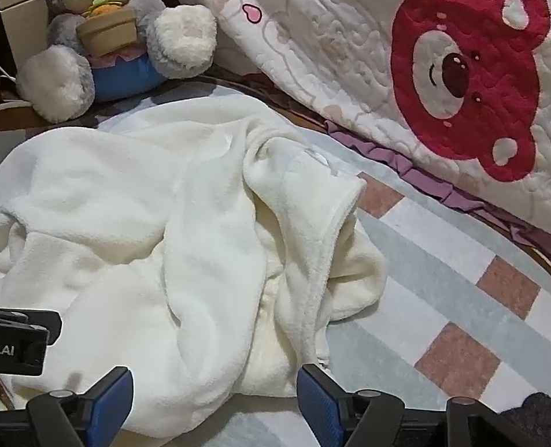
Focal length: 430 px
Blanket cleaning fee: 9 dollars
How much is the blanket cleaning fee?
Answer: 9 dollars
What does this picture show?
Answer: It shows a gripper's view of a rumpled white blanket on a checked surface, with a plush toy and a patterned quilted fabric behind it.
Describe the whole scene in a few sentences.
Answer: A soft white blanket lies bunched up on a checked surface in pale grey, white and brown. Behind it are a grey and white plush toy and a quilted white fabric with a red bear-like design and a purple ruffled edge. Blue-grey and black gripper parts show along the bottom edge.
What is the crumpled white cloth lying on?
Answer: It is lying on a checked surface with pale grey, white and brown squares.
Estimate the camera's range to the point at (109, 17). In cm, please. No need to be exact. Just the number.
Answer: 55
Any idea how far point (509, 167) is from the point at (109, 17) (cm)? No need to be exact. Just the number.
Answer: 57
